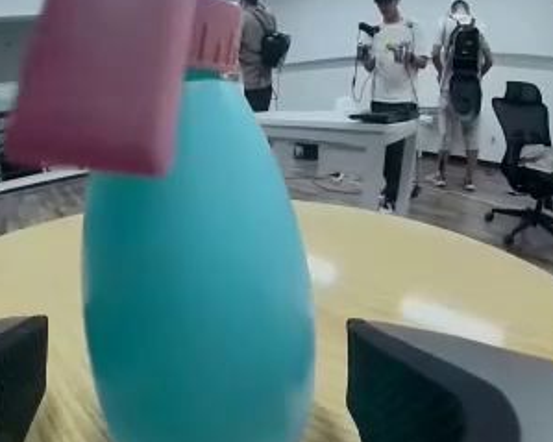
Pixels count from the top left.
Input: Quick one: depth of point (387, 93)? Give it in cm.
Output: 213.4 cm
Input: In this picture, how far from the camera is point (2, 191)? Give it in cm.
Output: 246.0 cm
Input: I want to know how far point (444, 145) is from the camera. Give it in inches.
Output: 120.9 in
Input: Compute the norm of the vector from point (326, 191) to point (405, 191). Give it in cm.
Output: 146.1 cm
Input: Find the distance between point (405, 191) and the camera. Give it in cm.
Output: 144.9 cm
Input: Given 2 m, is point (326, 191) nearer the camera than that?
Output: Nope
